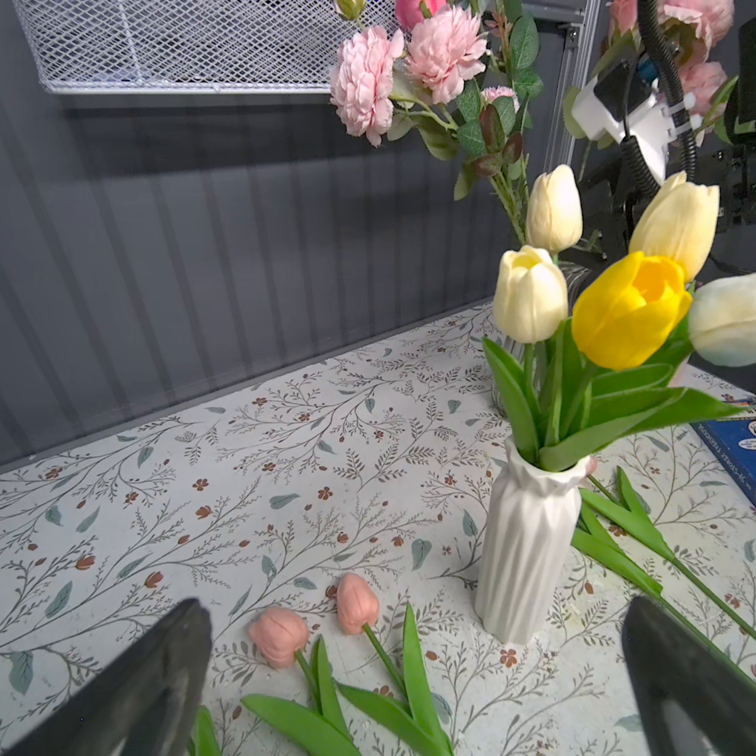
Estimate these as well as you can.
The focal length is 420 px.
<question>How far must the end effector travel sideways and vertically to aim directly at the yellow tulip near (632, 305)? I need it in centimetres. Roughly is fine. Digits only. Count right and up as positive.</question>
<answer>8, 4</answer>
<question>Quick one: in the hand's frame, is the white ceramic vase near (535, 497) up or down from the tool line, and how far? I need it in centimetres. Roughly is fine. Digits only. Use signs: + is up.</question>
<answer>-10</answer>
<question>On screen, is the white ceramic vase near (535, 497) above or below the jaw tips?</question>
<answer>above</answer>
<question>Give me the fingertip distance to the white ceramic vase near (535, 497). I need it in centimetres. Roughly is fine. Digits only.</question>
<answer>19</answer>
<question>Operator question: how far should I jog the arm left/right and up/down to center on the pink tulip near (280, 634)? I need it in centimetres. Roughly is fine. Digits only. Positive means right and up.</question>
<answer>-10, -22</answer>
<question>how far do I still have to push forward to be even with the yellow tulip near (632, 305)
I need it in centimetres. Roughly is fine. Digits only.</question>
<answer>8</answer>
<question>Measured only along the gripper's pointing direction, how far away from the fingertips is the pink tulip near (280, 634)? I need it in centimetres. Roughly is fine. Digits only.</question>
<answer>14</answer>
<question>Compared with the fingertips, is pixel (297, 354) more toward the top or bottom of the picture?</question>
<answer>top</answer>
